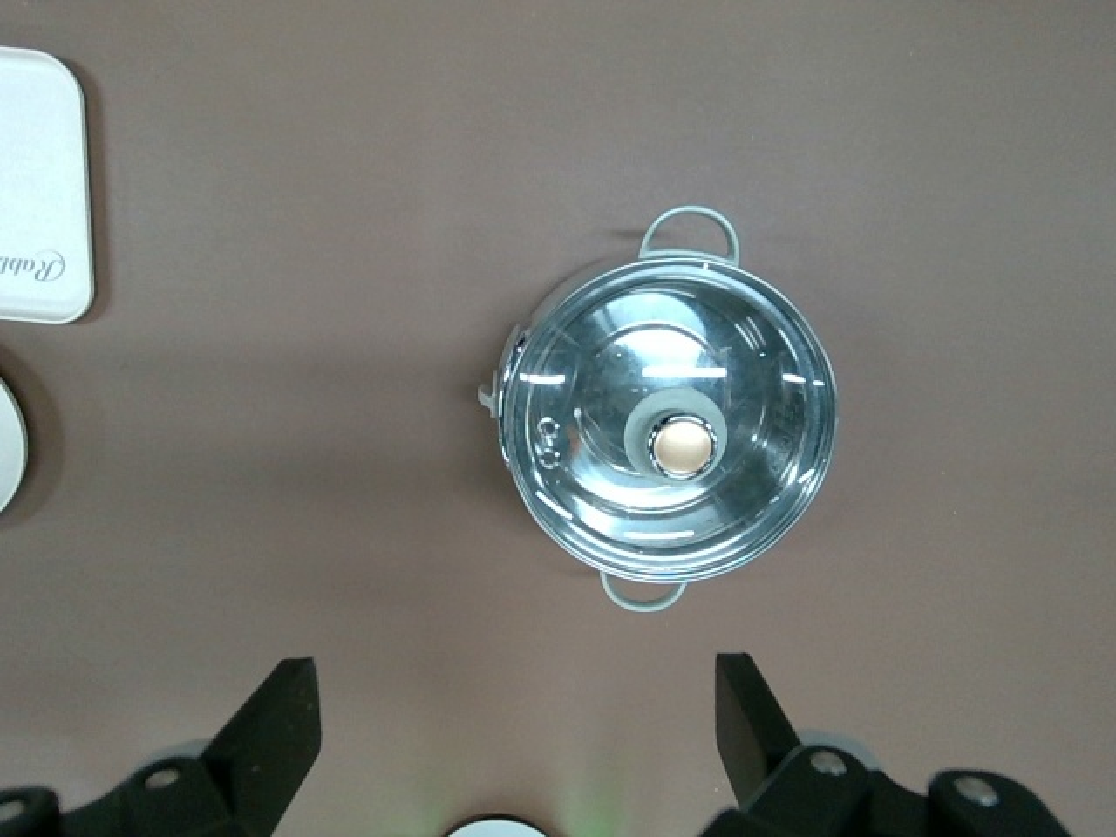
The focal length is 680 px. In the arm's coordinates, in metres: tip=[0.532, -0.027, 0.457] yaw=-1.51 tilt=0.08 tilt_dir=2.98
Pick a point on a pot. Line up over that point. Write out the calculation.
Pot: at (660, 401)
Where the gripper would land: (552, 402)
Error right in the image ≈ 0.074 m
Error up in the image ≈ 0.014 m
Image right, in the arm's axes = (cos(yaw), sin(yaw)) = (cos(-1.51), sin(-1.51)) = (0.061, -0.998)
Image up, in the arm's axes = (-sin(yaw), cos(yaw)) = (0.998, 0.061)
Move = error right × image right + error up × image up = 0.074 × (0.061, -0.998) + 0.014 × (0.998, 0.061) = (0.018, -0.073) m
Target = tip + move = (0.532, -0.027) + (0.018, -0.073) = (0.550, -0.100) m
Distance to move = √(0.018² + (-0.073)²) = 0.075 m
Already lined up (within 0.02 m)? 0.075 ≥ 0.02, so no
